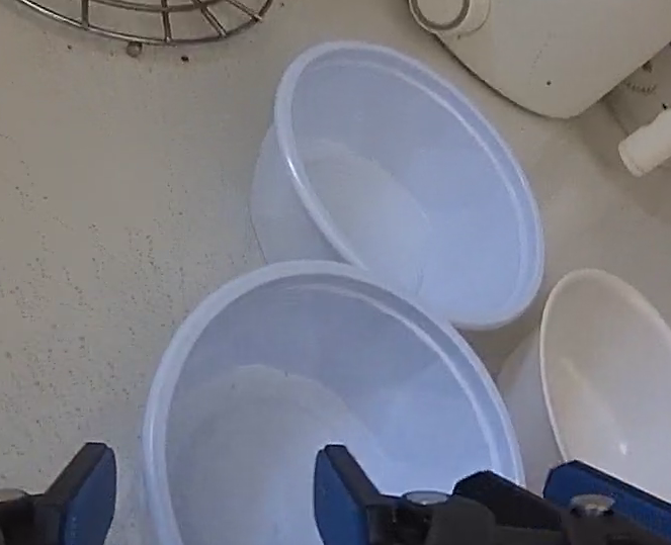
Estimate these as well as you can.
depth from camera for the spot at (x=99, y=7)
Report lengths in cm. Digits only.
27.7
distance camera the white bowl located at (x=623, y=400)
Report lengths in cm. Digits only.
32.2
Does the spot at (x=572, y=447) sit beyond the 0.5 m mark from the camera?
No.
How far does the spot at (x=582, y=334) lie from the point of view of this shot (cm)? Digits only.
31.3
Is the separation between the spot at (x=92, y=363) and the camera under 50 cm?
Yes.
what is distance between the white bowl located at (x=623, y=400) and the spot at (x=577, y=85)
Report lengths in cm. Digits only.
18.3
